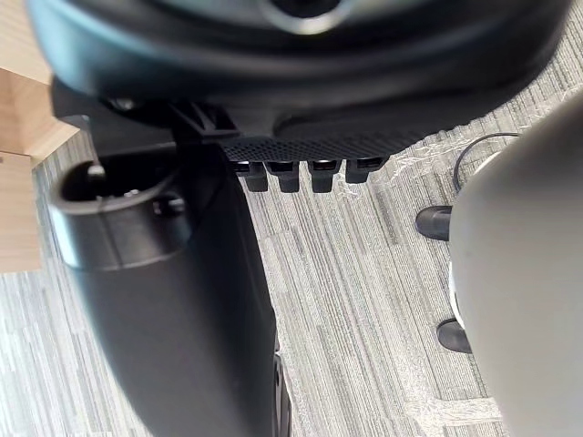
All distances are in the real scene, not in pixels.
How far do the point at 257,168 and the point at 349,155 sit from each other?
0.04 metres

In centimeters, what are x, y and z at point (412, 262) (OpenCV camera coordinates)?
(24.4, 8.7, 58.8)

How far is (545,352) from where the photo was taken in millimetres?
129

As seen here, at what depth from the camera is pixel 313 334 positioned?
680 mm

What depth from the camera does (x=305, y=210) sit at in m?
0.68

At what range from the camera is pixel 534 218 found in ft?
0.41

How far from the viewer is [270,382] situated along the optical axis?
0.08 m

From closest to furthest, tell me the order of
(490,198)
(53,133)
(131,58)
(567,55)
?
(131,58) < (490,198) < (567,55) < (53,133)

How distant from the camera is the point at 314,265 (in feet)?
2.21

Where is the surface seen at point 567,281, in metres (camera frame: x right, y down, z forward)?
(0.113, 0.025, 0.114)

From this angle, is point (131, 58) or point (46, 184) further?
point (46, 184)

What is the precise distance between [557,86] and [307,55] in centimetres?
66.4

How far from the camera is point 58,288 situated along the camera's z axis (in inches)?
43.16

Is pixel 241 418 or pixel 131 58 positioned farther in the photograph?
pixel 241 418

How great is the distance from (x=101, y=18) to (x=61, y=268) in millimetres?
1407

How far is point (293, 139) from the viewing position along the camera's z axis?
6.4 cm

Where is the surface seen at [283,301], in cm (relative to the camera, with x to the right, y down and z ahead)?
(-3.7, 20.7, 70.8)

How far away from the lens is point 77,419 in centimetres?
107.5

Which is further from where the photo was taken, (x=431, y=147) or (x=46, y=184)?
(x=46, y=184)

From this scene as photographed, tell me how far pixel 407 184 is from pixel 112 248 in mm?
604

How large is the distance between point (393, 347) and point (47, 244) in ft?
4.19

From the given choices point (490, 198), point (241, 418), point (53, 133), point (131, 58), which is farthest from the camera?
point (53, 133)

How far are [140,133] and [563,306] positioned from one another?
0.545 ft
